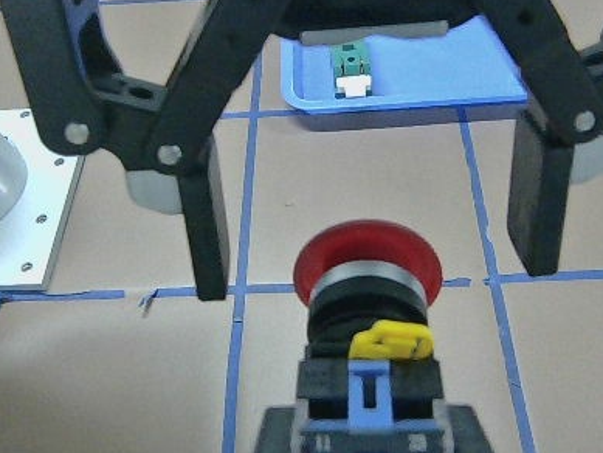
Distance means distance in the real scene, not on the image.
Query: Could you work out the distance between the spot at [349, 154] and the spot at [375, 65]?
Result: 0.147 m.
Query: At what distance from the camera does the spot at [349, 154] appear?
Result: 0.784 m.
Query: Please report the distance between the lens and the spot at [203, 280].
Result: 0.185 m.
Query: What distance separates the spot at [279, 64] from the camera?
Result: 0.886 m.
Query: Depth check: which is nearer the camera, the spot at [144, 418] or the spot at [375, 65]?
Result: The spot at [144, 418].
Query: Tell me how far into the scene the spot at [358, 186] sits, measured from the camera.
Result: 0.755 m.
